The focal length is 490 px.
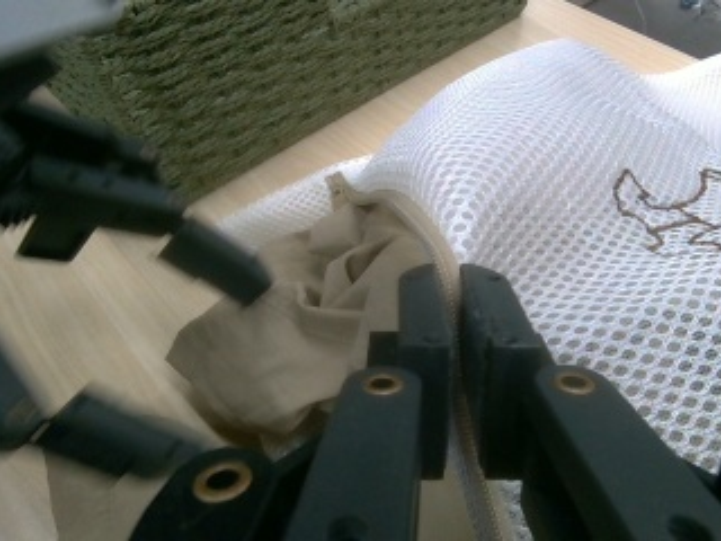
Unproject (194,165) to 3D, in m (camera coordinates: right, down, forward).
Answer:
(-0.101, -0.065, 0.312)

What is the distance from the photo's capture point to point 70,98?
35.3cm

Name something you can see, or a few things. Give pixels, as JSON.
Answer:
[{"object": "mesh bag", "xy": [647, 294]}]

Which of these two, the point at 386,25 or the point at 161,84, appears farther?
the point at 386,25

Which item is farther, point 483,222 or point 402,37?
point 402,37

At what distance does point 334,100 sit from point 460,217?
24.2cm

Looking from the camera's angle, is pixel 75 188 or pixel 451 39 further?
pixel 451 39

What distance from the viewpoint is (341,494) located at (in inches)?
2.02

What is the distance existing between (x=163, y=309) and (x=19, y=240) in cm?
11.5

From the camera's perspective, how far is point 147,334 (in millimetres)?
274

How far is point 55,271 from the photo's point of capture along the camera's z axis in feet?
0.998

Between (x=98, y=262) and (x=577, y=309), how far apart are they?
275 mm

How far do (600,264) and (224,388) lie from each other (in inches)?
6.11

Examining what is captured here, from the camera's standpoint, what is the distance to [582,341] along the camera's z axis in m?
0.132

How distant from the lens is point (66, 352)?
271 mm

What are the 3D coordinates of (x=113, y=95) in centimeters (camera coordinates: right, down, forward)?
(-12.4, -8.9, 25.9)

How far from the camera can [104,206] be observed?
17.8 cm

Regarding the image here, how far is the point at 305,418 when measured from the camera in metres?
0.198
